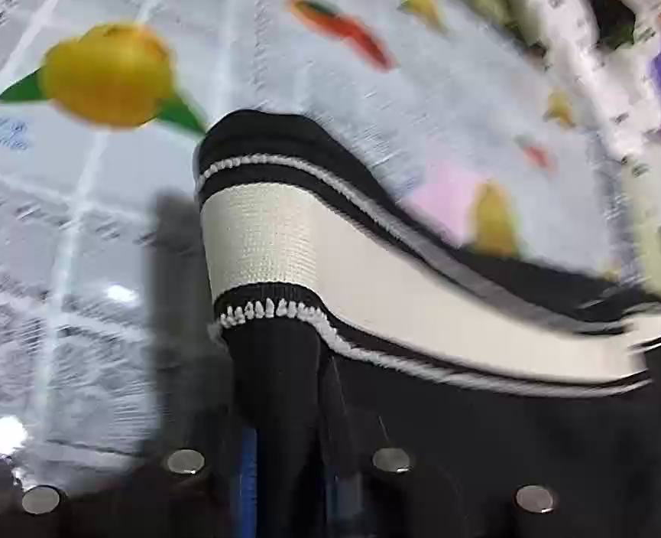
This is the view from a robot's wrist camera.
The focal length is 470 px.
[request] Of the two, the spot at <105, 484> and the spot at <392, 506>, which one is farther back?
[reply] The spot at <105, 484>
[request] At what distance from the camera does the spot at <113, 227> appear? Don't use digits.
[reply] Fourteen centimetres
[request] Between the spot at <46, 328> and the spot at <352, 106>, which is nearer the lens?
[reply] The spot at <46, 328>
